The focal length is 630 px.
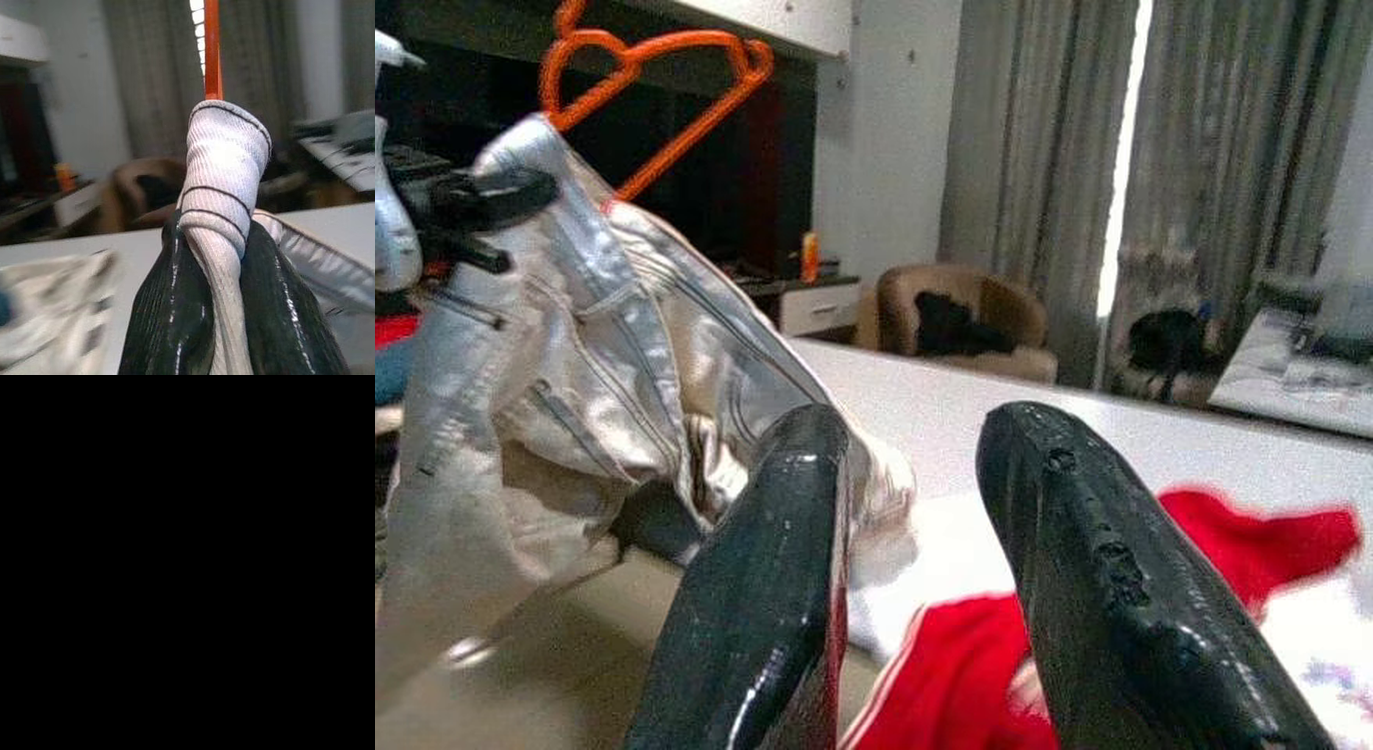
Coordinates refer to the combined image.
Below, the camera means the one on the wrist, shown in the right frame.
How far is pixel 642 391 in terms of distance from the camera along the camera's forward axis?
1.509ft

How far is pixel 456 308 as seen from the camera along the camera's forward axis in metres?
0.360

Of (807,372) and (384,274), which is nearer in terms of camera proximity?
(384,274)

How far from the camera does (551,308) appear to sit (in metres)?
0.412

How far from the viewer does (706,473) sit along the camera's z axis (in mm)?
487

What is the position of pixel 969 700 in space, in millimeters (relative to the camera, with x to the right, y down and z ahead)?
(55, 192, 361)

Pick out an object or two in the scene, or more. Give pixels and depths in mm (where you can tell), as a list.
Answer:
- pale grey-white jacket (576, 391): 434 mm
- orange hanger (694, 40)

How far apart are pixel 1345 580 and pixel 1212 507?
3.97 inches

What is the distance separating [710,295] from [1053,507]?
42.7cm

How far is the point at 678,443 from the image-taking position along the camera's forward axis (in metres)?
0.474

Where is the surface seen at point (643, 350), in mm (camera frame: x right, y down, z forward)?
(-166, -11, 454)

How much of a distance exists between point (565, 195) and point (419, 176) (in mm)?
79

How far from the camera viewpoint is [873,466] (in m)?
0.429

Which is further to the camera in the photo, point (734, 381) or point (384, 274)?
point (734, 381)

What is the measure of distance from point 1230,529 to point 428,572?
1.876ft

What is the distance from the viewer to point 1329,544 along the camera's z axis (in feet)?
1.503

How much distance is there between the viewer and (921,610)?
1.483 ft
